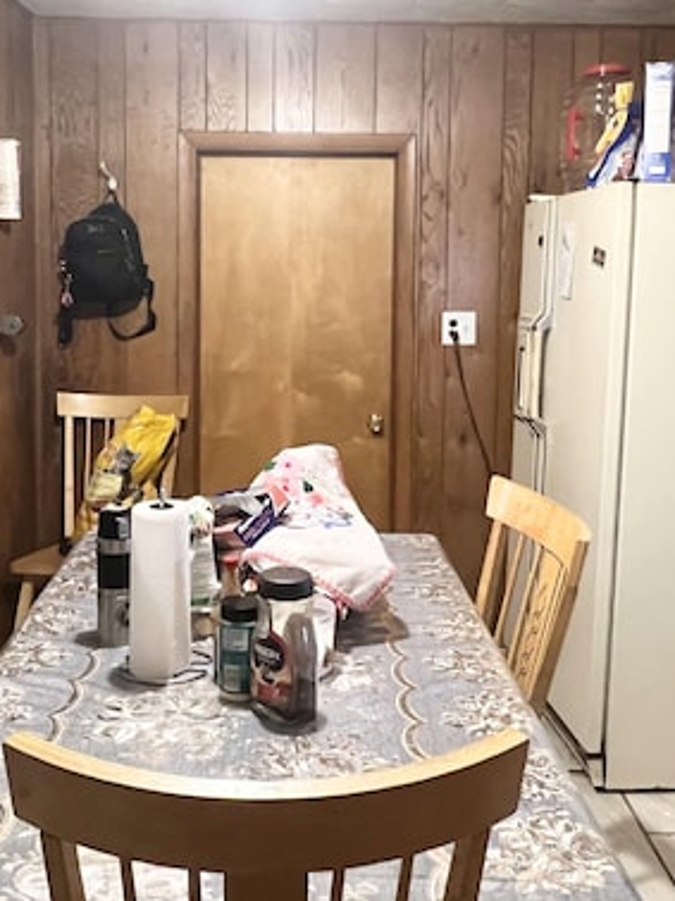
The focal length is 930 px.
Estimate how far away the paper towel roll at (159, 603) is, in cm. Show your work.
Endpoints: (162, 500), (159, 685)
Physical size ≈ 28.5 cm
Apparent size = √((162 − 159)² + (685 − 500)²) = 185 px
Depth = focal length × physical size / apparent size = 930 × 28.5 / 185 = 143.3 cm
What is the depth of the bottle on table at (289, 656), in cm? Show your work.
Endpoints: (285, 566), (285, 725)
Physical size ≈ 22.5 cm
Apparent size = 725 − 566 = 159 px
Depth = focal length × physical size / apparent size = 930 × 22.5 / 159 = 131.6 cm
